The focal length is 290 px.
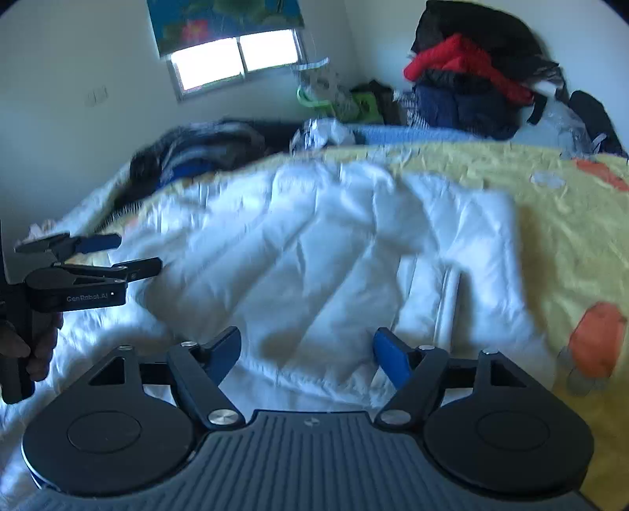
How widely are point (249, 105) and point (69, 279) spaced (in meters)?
2.220

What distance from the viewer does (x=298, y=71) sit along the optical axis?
5.877 feet

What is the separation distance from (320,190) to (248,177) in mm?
143

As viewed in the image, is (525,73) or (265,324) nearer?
(265,324)

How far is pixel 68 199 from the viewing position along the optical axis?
4.984 feet

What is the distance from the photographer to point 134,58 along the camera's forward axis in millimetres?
1392

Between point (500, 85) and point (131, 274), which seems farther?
point (500, 85)

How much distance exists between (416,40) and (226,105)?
1.410 m

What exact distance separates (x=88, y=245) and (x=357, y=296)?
275mm

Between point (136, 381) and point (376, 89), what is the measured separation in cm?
259.7

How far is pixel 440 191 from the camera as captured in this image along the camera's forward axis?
291 mm

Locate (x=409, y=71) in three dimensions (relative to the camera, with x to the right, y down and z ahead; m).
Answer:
(0.572, -1.110, 1.363)

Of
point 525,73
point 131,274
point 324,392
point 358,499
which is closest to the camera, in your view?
point 358,499

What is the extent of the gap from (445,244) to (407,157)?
31.5 centimetres

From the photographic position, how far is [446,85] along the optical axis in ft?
3.504

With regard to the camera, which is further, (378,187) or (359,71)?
(359,71)

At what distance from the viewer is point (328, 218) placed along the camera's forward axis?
250mm

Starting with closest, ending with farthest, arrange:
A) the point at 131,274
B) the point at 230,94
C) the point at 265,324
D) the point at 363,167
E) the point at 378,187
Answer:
the point at 265,324 < the point at 131,274 < the point at 378,187 < the point at 363,167 < the point at 230,94

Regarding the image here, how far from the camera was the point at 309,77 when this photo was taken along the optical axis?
5.906ft

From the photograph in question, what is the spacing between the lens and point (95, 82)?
131.2cm

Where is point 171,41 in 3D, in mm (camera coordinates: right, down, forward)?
(-1001, -1595, 1467)

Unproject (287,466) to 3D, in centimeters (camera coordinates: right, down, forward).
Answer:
(-0.4, 3.6, 4.3)

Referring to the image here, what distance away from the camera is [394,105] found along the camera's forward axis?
209.8 cm
